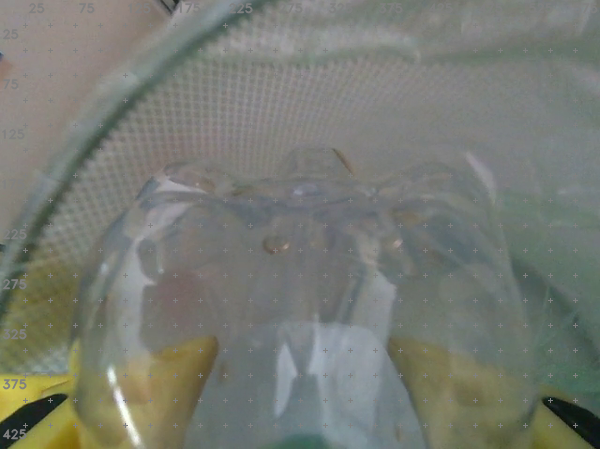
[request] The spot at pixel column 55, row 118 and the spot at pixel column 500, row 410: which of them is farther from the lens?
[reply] spot at pixel column 55, row 118
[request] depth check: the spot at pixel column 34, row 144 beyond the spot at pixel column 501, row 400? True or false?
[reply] True
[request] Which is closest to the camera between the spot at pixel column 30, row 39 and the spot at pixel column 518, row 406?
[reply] spot at pixel column 518, row 406
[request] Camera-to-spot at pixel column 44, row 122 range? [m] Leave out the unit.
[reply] 0.551
